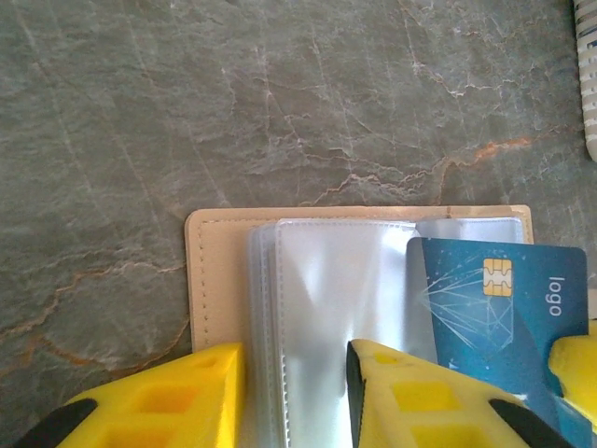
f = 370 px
- How much lateral travel brings the tool tip in line with the blue credit card at (504, 299) (centimetres)?
= 6.1 right
- How much lateral travel brings the tool tip in line with the beige wallet at (219, 271) (centimetres)?
= 2.1 left
- By how much should the gripper move forward to bring its tips level with the beige wallet at (219, 271) (centimetres)? Leave out the unit.
= 1.3
- How far ahead, along the approach direction, is the blue credit card at (504, 299) from the gripper fingers (centimetres)? Leave out the unit.
= 2.0
- wrist camera vertical offset from the gripper's centerline to the beige wallet at (219, 271)
Answer in centimetres.
= 1.9 up
